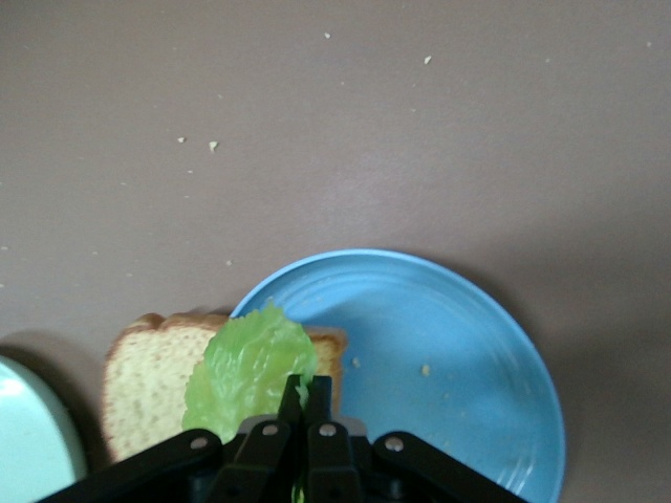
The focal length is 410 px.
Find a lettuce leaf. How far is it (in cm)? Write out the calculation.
Pixel: (259, 348)
Edge pixels: (187, 405), (306, 335)
Size in the image = √((306 − 187)² + (405 − 335)²) = 138 px
True size ≈ 5.7 cm
Depth = focal length × true size ÷ size in the image = 410 × 5.7 ÷ 138 = 16.9 cm
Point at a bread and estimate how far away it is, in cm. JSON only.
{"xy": [154, 353], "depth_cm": 22.5}
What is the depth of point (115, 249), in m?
0.298
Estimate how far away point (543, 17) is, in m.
0.208
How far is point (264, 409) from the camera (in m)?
0.149
